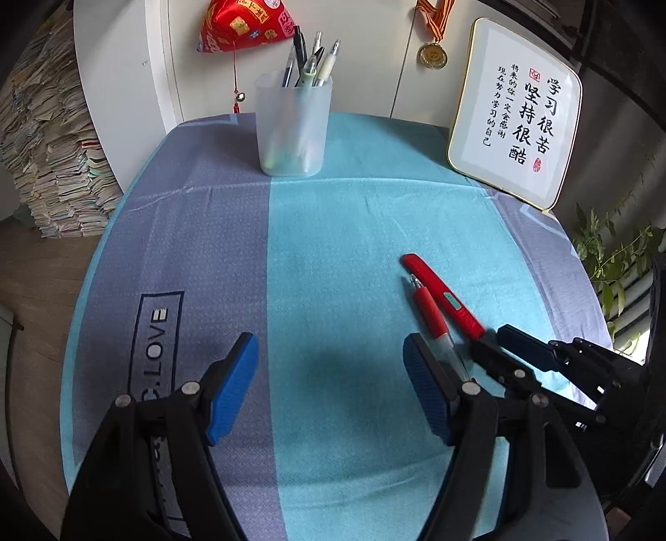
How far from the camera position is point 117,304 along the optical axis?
14.4 cm

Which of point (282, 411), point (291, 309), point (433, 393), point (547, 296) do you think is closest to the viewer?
point (433, 393)

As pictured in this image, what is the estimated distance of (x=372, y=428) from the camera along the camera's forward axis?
128mm

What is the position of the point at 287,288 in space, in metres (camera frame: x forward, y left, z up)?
(0.172, 0.032, -0.011)

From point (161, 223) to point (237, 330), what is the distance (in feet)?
0.43

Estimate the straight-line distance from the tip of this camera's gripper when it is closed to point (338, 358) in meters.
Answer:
0.03

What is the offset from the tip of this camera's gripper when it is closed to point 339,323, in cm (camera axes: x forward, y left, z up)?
(3.2, -0.3, 0.1)

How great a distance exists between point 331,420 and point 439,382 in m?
0.08

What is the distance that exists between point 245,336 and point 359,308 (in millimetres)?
82

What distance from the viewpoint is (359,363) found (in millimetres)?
149

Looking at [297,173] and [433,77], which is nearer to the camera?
[297,173]

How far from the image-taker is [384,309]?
171mm

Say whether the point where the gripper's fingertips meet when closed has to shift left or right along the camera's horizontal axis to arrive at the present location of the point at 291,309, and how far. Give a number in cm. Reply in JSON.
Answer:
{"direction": "left", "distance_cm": 2.8}

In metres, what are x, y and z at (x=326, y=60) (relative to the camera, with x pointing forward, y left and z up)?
(0.174, 0.007, 0.193)

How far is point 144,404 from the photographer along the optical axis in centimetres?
6.3

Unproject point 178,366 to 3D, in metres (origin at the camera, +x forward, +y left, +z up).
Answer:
(0.132, 0.099, -0.060)

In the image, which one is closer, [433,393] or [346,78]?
[433,393]

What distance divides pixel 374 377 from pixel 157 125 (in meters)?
0.65

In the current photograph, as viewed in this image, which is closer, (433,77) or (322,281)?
(322,281)

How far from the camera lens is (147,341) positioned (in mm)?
135

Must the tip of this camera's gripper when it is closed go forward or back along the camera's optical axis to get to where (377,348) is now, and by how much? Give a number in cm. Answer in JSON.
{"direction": "forward", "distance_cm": 2.5}

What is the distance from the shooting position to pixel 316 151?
0.740 ft

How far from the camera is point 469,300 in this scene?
18.2 cm

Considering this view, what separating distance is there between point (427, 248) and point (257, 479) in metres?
0.21

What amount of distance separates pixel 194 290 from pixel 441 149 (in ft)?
1.14

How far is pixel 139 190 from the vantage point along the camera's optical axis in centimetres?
20.9

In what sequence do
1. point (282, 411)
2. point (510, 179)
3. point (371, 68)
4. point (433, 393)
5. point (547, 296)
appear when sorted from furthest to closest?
1. point (371, 68)
2. point (510, 179)
3. point (547, 296)
4. point (282, 411)
5. point (433, 393)
